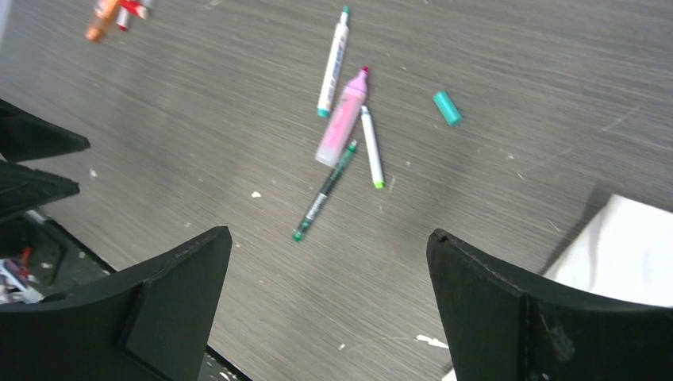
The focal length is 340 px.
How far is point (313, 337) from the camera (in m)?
0.358
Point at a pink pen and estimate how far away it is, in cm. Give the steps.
Location: (354, 94)
Edge pixels: (324, 163), (366, 67)
Apparent size = sqrt((366 - 324)^2 + (163 - 67)^2) = 105 px
Physical size: about 10.2 cm
Distance from the camera = focal length * physical size / apparent size = 340 * 10.2 / 105 = 33.0 cm
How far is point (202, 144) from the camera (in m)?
0.415
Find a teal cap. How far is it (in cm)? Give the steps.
Location: (442, 101)
Edge pixels: (438, 93), (456, 123)
Apparent size = sqrt((456 - 438)^2 + (123 - 93)^2) = 35 px
Physical size: about 3.2 cm
Distance from the camera = focal length * physical size / apparent size = 340 * 3.2 / 35 = 31.1 cm
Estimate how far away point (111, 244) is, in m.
0.473
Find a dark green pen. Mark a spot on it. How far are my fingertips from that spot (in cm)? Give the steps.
Where the fingertips would meet: at (325, 236), depth: about 14.9 cm
Dark green pen: at (312, 213), depth: about 35.2 cm
Ahead = object depth - fingertip depth = 35.2 - 14.9 = 20.3 cm
Right of the fingertips: about -1.8 cm
Down from the fingertips: about 0.2 cm
Distance = sqrt(ahead^2 + right^2 + down^2) = sqrt(20.3^2 + (-1.8)^2 + 0.2^2) = 20.4 cm
